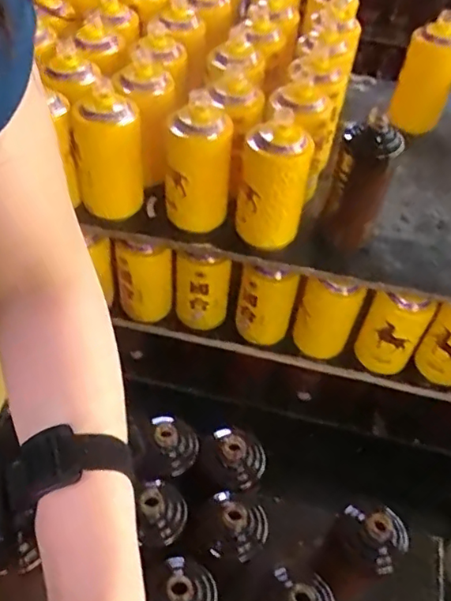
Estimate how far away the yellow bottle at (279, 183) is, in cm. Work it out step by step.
Edges: (288, 115), (262, 250)
Actual size ≈ 18.6 cm
Size in pixels = sqrt((288 - 262)^2 + (250 - 115)^2) = 137 px
Focal length ≈ 570 px
Depth = focal length * actual size / size in pixels = 570 * 18.6 / 137 = 77.4 cm
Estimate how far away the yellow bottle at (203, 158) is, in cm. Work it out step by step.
Edges: (201, 100), (191, 234)
Actual size ≈ 18.3 cm
Size in pixels = sqrt((201 - 191)^2 + (234 - 100)^2) = 134 px
Depth = focal length * actual size / size in pixels = 570 * 18.3 / 134 = 77.8 cm
